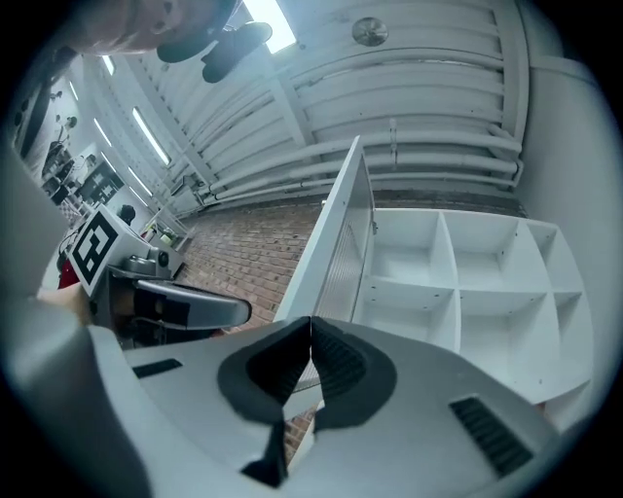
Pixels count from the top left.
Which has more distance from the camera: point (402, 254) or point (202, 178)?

Point (202, 178).

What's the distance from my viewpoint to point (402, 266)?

About 0.608 m.

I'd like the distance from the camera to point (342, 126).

About 1.089 m.

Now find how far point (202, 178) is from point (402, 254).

About 2.879 m.

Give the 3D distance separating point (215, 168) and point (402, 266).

About 2.795 m.

